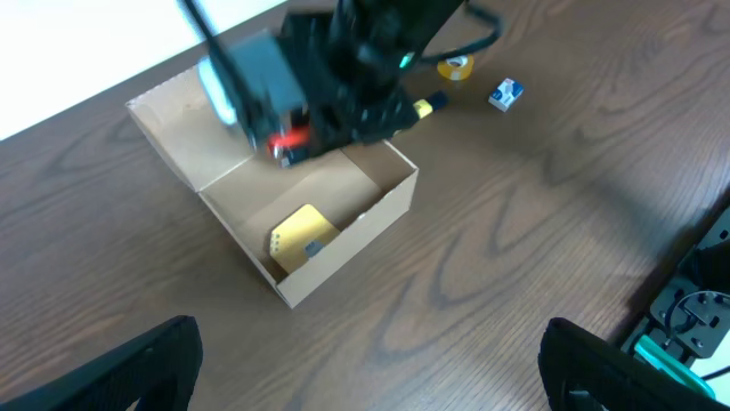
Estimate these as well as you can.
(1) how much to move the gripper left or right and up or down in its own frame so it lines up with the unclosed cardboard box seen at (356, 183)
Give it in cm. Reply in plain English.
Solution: It's 1.6 centimetres to the left and 12.2 centimetres down in the gripper's frame.
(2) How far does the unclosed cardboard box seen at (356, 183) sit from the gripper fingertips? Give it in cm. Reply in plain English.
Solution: approx 41.3 centimetres
